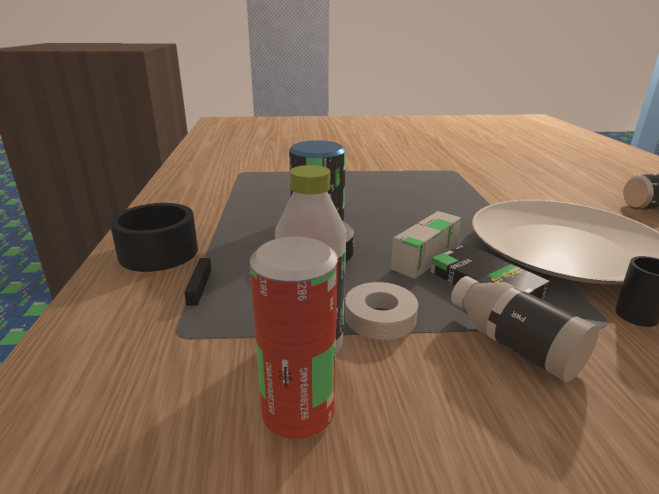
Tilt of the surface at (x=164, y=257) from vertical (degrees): 0°
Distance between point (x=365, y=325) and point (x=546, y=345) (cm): 14.8 cm
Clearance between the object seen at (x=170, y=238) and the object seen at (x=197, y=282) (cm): 3.0 cm
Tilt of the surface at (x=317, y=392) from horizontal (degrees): 90°
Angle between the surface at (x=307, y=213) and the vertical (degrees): 26°
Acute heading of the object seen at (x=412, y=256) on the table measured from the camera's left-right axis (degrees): 50°
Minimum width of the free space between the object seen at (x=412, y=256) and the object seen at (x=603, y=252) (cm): 2.0 cm
